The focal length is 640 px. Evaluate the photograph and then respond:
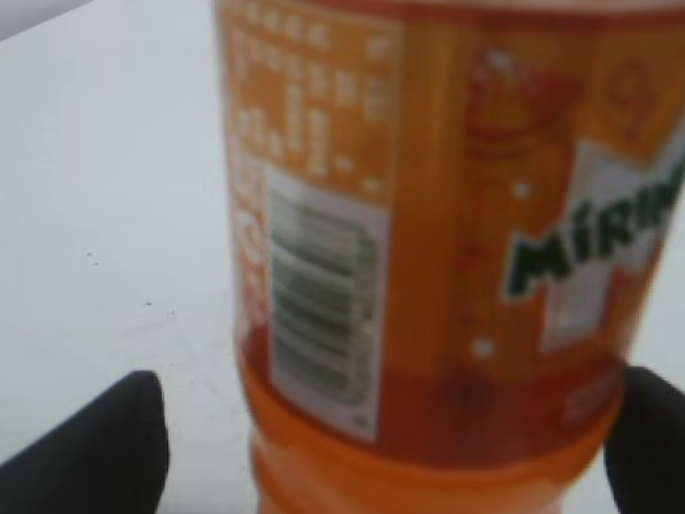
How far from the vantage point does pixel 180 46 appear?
1.841 ft

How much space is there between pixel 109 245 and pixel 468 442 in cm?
26.5

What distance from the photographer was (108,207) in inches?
13.32

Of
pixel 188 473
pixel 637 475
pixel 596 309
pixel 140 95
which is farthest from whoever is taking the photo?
pixel 140 95

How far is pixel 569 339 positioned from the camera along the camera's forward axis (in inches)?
2.84

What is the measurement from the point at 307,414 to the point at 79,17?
0.63 meters

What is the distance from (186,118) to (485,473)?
1.290 feet

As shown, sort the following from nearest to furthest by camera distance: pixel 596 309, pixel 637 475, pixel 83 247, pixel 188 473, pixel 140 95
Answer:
1. pixel 596 309
2. pixel 637 475
3. pixel 188 473
4. pixel 83 247
5. pixel 140 95

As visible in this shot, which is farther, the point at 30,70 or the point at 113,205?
the point at 30,70

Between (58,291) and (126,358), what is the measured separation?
5.4 centimetres

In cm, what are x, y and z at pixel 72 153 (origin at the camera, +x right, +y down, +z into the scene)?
(-15.7, -6.1, 38.5)

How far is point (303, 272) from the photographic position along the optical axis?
0.239ft

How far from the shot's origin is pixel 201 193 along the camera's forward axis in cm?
35.5

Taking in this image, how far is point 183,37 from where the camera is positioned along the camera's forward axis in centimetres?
58.7

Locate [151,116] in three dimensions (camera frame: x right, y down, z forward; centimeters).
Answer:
(-12.7, -9.4, 43.6)

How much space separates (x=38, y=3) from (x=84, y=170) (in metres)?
0.36

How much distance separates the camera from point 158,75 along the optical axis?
50.1cm

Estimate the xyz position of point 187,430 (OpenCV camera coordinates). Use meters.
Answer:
(-0.051, 0.057, 0.221)

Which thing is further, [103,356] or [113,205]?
[113,205]

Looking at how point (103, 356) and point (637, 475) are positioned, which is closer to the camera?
point (637, 475)

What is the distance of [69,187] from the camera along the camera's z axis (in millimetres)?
352

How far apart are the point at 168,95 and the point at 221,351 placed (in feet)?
0.90

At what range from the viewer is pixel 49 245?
306 millimetres
